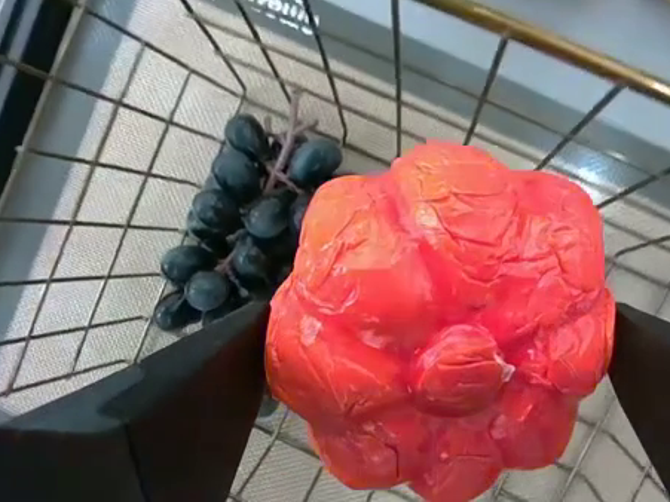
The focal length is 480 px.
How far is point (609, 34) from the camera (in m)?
0.227
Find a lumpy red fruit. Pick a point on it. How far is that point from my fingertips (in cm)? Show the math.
Where the fingertips would meet: at (439, 323), depth ≈ 11.0 cm
Lumpy red fruit: at (444, 317), depth ≈ 8.5 cm
Forward = object depth - fingertip depth = 8.5 - 11.0 = -2.5 cm
Right of the fingertips ≈ -0.1 cm
Down from the fingertips ≈ -0.5 cm
Total distance = sqrt(forward^2 + right^2 + down^2) = sqrt((-2.5)^2 + (-0.1)^2 + (-0.5)^2) = 2.6 cm
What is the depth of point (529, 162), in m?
0.232
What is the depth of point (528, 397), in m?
0.090
